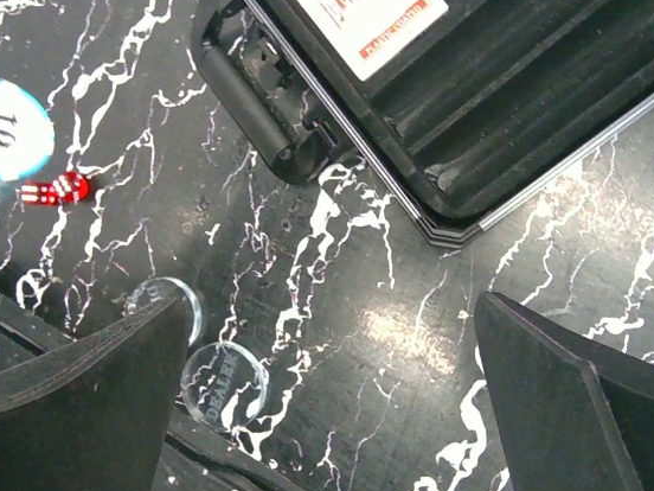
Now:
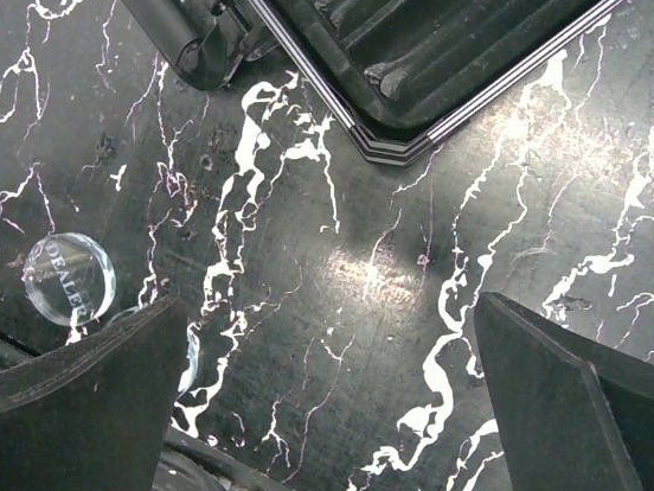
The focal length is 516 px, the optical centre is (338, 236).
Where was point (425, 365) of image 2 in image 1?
[463, 406]
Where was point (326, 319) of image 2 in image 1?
[379, 361]
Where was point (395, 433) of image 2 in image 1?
[434, 465]
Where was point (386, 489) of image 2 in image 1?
out of view
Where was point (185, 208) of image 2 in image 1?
[265, 261]
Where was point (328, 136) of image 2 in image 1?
[388, 209]
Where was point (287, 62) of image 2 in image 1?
[357, 149]
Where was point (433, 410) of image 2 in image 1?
[468, 446]
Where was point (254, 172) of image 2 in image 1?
[325, 235]
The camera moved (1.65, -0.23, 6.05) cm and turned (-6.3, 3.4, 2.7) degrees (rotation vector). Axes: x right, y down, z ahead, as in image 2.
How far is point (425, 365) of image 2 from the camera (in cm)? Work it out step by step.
Match in image 1: (463, 406)
Lens distortion: small
Corrected for the turn = (463, 406) rotated by (6.3, -3.4, -2.7) degrees = (434, 338)
Parallax in y = 338 - 365 = -27 px
Pixels from centre = 338 - 236 = 102 px
Depth = (focal length * move down - pixels from centre * move ahead) / parallax = (516 * (-0.23) - 102 * 6.05) / (-27) = (-118.68 - 617.1) / (-27) = -735.78 / (-27) = 27.3 cm
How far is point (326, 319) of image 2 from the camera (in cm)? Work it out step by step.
Match in image 1: (379, 361)
Lens distortion: small
Corrected for the turn = (379, 361) rotated by (6.3, -3.4, -2.7) degrees = (352, 301)
Parallax in x = 352 - 326 = 26 px
Pixels from centre = 352 - 338 = 14 px
Depth = (focal length * move right - pixels from centre * move ahead) / parallax = (516 * 1.65 - 14 * 6.05) / 26 = (851.4 - 84.7) / 26 = 766.7 / 26 = 29.5 cm
